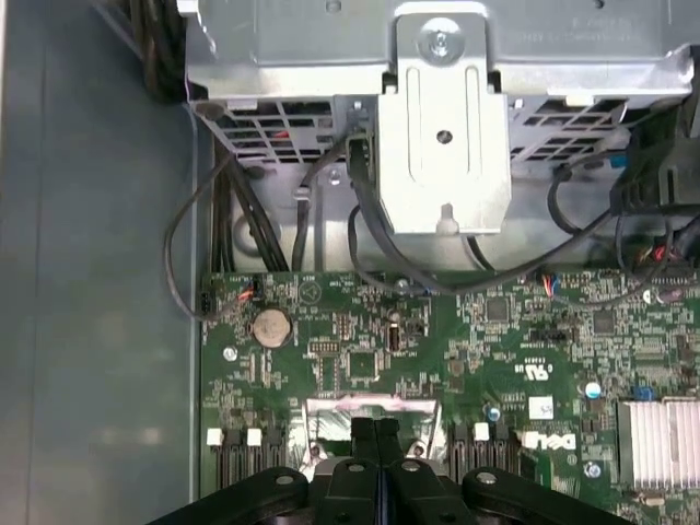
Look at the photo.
(1) Determine whether point (268, 162) is positioned farther from the camera than point (120, 246).
Solution: yes
(2) Work out how far point (380, 394) is from the camera's viewpoint.
Solution: It's roughly 0.235 m from the lens.
(3) How far back from the lens is point (36, 70)?
Solution: Approximately 0.112 m.
(4) Checking: how far is point (693, 221) from my camera right now?
Solution: The camera is 0.221 m from point (693, 221).
(5) What distance separates point (325, 377) from the camera?
Solution: About 0.236 m.
(6) Estimate the distance from the camera to point (588, 118).
Solution: 0.187 m.
